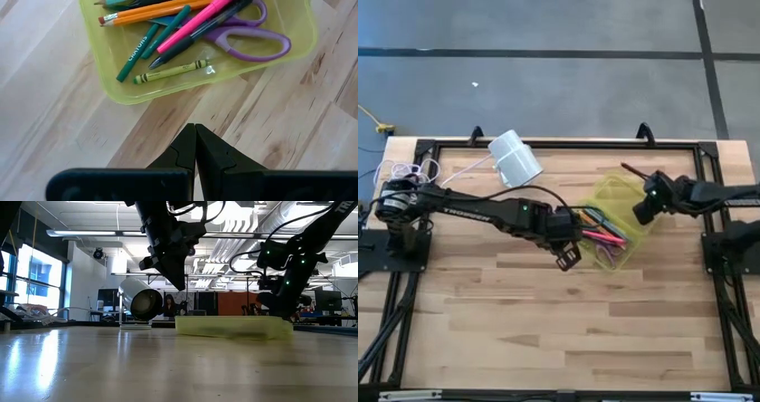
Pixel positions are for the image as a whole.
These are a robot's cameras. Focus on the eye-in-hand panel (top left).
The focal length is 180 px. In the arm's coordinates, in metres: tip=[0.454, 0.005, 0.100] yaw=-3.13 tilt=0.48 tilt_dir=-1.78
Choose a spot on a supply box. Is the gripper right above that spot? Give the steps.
Supply box: pixel (129, 95)
Where the gripper would land: (180, 128)
Error right in the picture: about -0.056 m
Error up in the picture: about 0.037 m
Picture right, in the arm's axes = (cos(yaw), sin(yaw)) = (cos(-3.13), sin(-3.13)) = (-1.000, -0.012)
Picture up, in the arm's axes = (-sin(yaw), cos(yaw)) = (0.012, -1.000)
Move = error right * picture right + error up * picture up = -0.056 * (-1.000, -0.012) + 0.037 * (0.012, -1.000) = (0.056, -0.036) m
Target = tip + move = (0.454, 0.005) + (0.056, -0.036) = (0.510, -0.031) m
Length of the move = sqrt(0.056^2 + (-0.036)^2) = 0.067 m
Lined up (within 0.02 m)? 0.067 >= 0.02, so no
